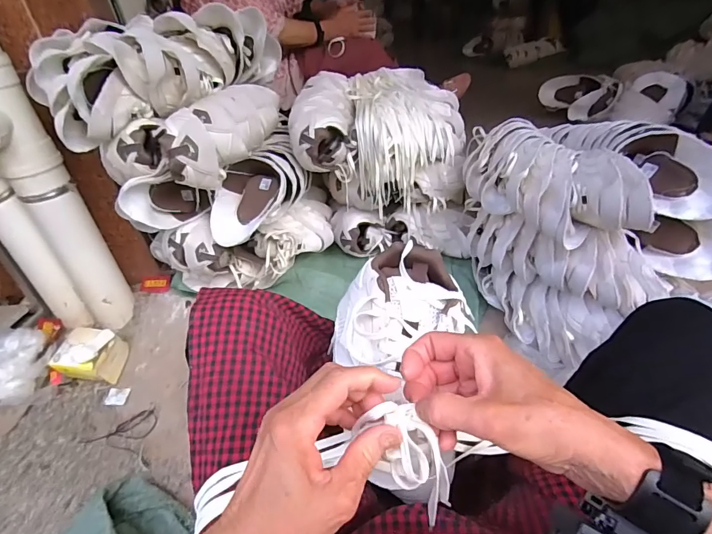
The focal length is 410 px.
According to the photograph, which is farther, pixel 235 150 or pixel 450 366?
pixel 235 150

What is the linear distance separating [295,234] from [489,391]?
790 millimetres

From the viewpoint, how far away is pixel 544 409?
0.248m

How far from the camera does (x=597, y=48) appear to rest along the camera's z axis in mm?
1964

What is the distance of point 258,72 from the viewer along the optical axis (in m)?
1.013

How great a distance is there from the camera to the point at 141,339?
1077 mm

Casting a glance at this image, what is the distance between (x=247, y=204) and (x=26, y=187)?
461mm

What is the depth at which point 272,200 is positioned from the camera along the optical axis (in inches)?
35.74

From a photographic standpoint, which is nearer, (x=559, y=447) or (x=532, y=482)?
(x=559, y=447)

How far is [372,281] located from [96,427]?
0.845m

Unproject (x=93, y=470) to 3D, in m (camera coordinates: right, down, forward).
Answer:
(-0.543, 0.422, 0.854)

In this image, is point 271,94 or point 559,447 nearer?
point 559,447

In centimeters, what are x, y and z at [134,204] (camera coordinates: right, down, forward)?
(-44.6, -12.6, 82.8)

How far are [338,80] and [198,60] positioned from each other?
358 millimetres

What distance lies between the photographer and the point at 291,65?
131.4cm

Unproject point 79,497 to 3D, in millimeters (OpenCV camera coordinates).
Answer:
(-543, 452, 809)

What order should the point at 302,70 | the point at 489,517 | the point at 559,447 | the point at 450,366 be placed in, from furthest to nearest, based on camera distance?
the point at 302,70 → the point at 489,517 → the point at 450,366 → the point at 559,447

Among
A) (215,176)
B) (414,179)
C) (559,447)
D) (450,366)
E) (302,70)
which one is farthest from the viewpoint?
(302,70)

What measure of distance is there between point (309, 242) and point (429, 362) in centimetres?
73.9

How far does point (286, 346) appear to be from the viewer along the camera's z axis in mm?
469

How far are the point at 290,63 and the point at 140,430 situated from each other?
3.652 feet

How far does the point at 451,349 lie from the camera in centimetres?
30.0

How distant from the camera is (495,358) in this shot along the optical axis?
0.279m
